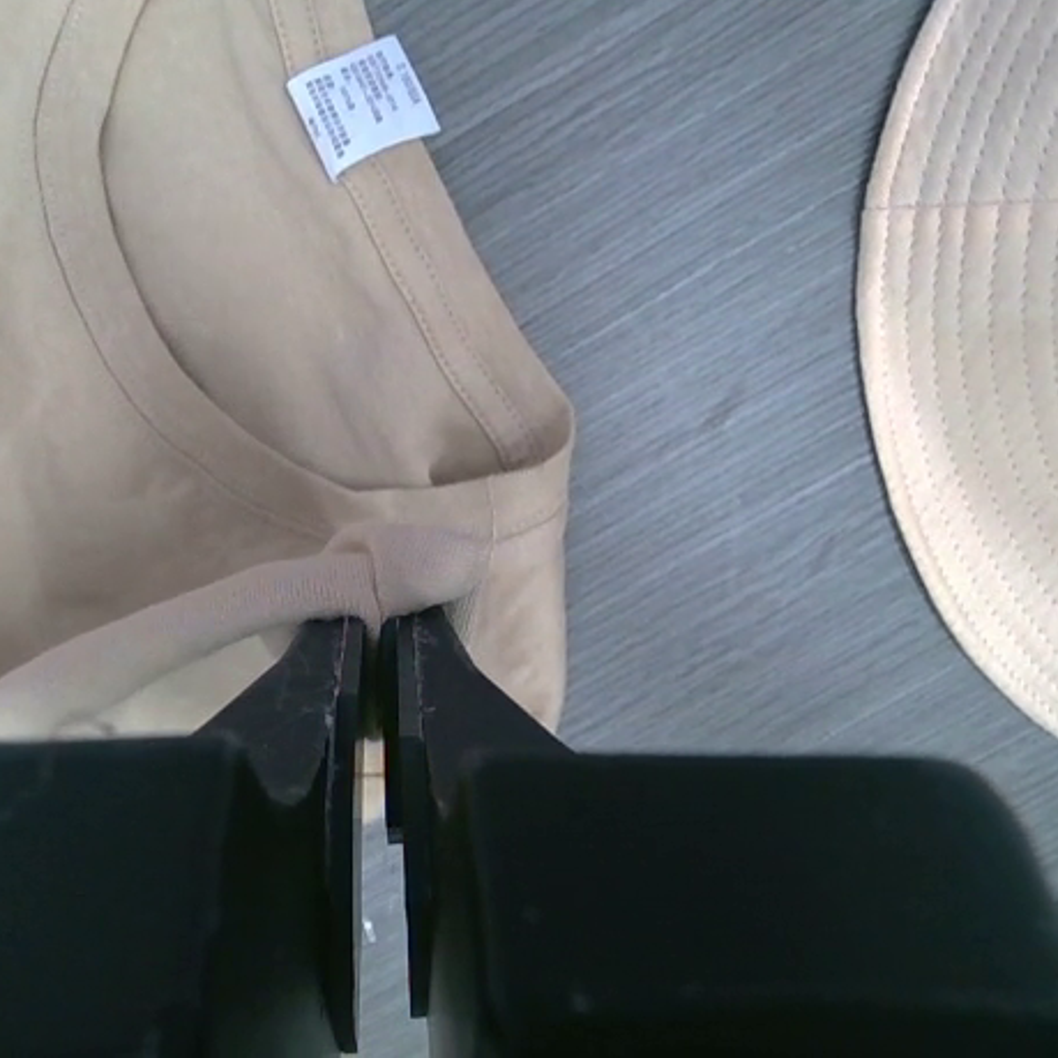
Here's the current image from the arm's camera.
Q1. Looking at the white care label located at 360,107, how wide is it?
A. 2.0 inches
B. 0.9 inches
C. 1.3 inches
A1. C.

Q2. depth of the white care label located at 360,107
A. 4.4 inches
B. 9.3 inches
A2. B.

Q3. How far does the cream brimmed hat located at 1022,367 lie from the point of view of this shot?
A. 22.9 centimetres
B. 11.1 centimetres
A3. A.

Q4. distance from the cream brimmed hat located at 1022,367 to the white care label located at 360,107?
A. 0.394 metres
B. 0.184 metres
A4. B.

